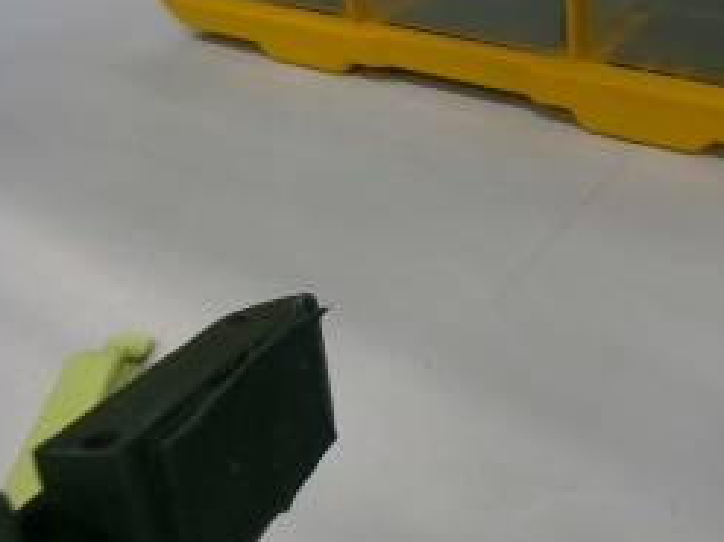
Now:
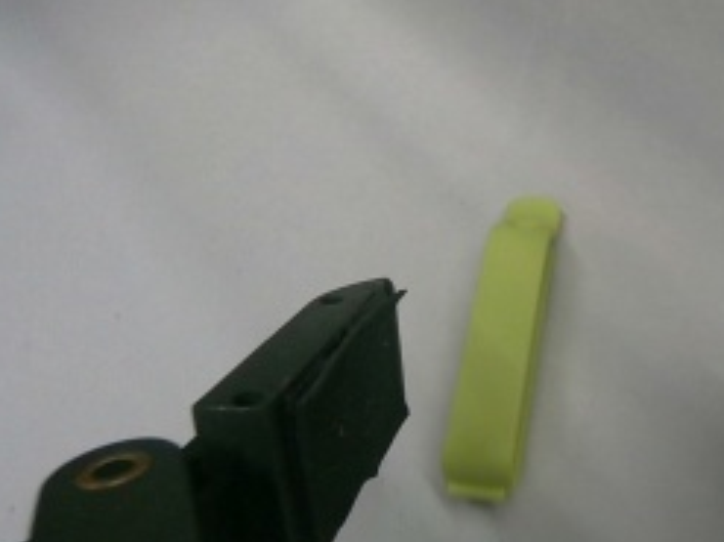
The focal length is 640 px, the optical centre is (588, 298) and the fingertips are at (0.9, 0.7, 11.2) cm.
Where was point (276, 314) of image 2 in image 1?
out of view
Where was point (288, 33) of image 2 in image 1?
out of view
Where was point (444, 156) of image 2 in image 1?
[63, 320]
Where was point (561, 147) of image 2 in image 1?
[164, 298]
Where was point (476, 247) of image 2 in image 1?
[59, 374]
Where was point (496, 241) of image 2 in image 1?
[74, 365]
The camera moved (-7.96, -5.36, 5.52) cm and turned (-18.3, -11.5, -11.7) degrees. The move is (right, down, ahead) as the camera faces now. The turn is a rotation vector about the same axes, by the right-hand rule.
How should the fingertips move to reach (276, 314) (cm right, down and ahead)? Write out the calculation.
Match in image 1: out of view, so can't triangulate
Estimated depth ≈ 14.2 cm
Right of the camera = (x − centre x) × depth / focal length = (276 − 588) × 14.2 / 640 = -6.9 cm
Down from the camera = (y − centre y) × depth / focal length = (314 − 298) × 14.2 / 640 = 0.4 cm
Offset = (right, down, depth) − fingertips = (-6.9, 0.4, 14.2) − (0.9, 0.7, 11.2) = (-7.8, -0.3, 3.0) cm
Between the fingers? no
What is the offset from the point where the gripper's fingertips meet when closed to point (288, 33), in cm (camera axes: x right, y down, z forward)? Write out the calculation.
Match in image 1: out of view, so can't triangulate
Estimated depth ≈ 18.8 cm
Right of the camera = (x − centre x) × depth / focal length = (288 − 588) × 18.8 / 640 = -8.8 cm
Down from the camera = (y − centre y) × depth / focal length = (33 − 298) × 18.8 / 640 = -7.8 cm
Offset = (right, down, depth) − fingertips = (-8.8, -7.8, 18.8) − (0.9, 0.7, 11.2) = (-9.7, -8.5, 7.6) cm
Between the fingers? no
